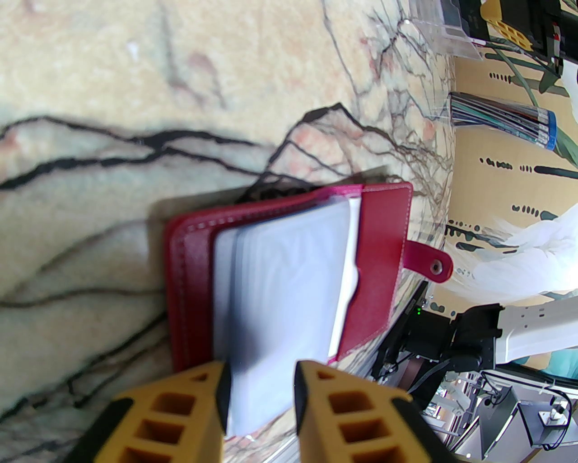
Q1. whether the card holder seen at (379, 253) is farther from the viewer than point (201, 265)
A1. yes

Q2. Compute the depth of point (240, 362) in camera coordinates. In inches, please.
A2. The camera sees point (240, 362) at a depth of 3.5 inches.

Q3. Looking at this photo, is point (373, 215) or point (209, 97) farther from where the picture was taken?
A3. When point (373, 215) and point (209, 97) are compared by camera distance, the farther is point (373, 215).

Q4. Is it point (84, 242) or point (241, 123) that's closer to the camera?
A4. In the comparison between point (84, 242) and point (241, 123), the closer to the camera is point (84, 242).

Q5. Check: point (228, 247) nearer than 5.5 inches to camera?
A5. yes

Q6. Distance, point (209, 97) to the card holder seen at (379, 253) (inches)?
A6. The direct distance between point (209, 97) and the card holder seen at (379, 253) works out to 4.9 inches.

